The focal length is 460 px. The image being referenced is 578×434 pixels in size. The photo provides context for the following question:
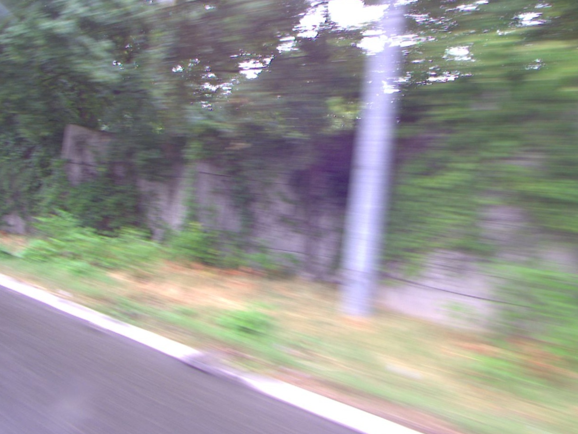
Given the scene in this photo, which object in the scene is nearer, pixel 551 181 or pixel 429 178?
pixel 551 181

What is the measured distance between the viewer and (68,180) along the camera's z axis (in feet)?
44.2

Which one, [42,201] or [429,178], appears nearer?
[429,178]

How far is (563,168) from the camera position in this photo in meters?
5.49

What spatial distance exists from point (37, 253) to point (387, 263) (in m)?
6.51

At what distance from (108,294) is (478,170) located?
5609 mm

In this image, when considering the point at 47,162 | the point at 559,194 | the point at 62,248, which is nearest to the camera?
the point at 559,194

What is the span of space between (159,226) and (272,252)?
4.04m

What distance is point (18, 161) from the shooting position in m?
16.0

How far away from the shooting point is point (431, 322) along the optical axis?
632cm

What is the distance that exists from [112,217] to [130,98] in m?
3.18

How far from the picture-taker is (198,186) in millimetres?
10830

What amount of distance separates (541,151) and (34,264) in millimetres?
8123

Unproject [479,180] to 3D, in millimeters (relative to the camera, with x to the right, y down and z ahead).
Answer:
(2596, -477, 6079)

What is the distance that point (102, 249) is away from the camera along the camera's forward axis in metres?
9.03

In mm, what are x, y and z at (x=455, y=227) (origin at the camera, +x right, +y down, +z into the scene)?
(2395, 141, 6419)

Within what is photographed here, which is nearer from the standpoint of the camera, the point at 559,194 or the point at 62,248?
the point at 559,194

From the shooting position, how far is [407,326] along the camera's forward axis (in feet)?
19.2

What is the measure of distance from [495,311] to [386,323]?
148 cm

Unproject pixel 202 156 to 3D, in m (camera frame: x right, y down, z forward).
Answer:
(-1.91, -1.29, 10.77)

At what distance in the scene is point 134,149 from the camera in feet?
41.2

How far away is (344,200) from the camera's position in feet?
32.6

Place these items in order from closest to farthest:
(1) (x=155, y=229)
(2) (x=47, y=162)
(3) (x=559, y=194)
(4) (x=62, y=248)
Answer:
(3) (x=559, y=194) → (4) (x=62, y=248) → (1) (x=155, y=229) → (2) (x=47, y=162)
